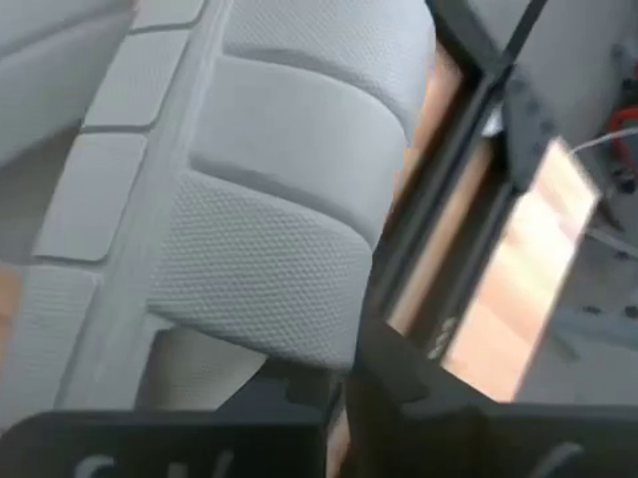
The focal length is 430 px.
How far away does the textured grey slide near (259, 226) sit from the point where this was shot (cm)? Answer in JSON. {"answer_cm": 7.8}
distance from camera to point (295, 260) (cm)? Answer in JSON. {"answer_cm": 7.7}
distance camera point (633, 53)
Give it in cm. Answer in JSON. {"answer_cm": 206.5}
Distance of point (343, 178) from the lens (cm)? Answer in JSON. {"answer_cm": 8.2}
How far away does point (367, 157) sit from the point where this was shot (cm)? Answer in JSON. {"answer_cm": 8.5}
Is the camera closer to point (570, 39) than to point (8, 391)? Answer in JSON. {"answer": false}
